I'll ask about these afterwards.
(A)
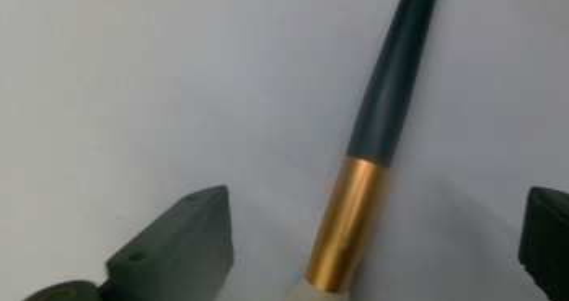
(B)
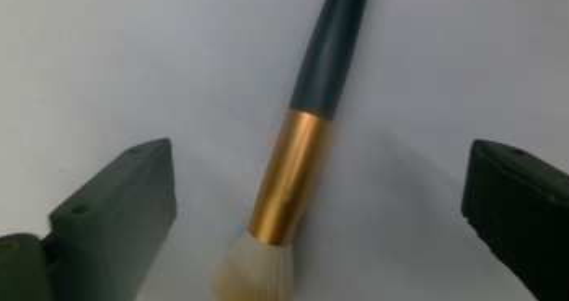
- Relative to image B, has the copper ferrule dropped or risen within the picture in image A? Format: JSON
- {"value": "dropped"}
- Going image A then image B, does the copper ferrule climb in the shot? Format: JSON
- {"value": "yes"}
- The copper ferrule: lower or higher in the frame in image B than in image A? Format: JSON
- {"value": "higher"}
